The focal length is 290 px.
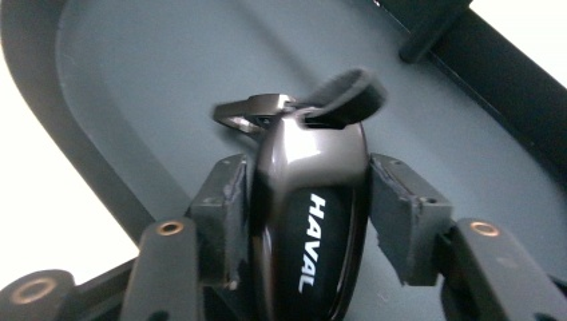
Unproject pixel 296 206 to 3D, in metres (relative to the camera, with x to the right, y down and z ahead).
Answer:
(0.004, 0.013, 0.082)

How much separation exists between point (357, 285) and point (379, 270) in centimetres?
1.1

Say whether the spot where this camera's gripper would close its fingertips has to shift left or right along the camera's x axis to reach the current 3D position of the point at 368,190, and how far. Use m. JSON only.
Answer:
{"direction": "right", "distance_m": 0.017}

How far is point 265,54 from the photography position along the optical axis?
0.472 ft

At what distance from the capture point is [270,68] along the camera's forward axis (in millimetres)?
142

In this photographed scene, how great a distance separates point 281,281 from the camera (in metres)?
0.082

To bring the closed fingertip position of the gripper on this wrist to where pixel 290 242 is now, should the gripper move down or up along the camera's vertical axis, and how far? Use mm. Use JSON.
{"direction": "down", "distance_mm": 17}

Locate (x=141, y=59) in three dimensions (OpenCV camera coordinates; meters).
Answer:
(-0.069, -0.049, 0.141)

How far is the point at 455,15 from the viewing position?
0.109 m

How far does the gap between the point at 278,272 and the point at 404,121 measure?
0.314ft

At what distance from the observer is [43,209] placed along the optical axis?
0.126 meters

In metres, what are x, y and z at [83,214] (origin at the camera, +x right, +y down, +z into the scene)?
(-0.087, 0.024, 0.126)

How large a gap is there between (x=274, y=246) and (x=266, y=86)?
84 millimetres

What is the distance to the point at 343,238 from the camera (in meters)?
0.084

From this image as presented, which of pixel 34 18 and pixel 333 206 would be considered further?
pixel 34 18

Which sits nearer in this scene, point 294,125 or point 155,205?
point 294,125

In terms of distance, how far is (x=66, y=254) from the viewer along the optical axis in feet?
0.403

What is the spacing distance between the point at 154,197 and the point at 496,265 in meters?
0.122

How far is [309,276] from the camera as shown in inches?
3.25

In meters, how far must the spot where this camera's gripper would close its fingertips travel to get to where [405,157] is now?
0.053

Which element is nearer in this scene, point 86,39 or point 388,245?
point 388,245

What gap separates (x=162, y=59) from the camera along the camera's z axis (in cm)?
14.2

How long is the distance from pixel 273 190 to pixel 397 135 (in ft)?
0.265

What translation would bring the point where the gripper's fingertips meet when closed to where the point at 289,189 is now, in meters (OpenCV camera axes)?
(-0.007, 0.002, -0.031)
